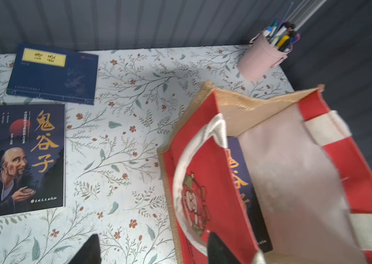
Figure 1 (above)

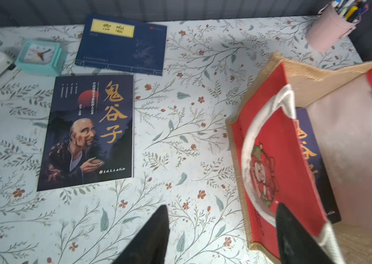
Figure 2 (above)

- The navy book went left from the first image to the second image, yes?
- No
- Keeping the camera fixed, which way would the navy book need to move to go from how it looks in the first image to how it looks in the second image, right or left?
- Right
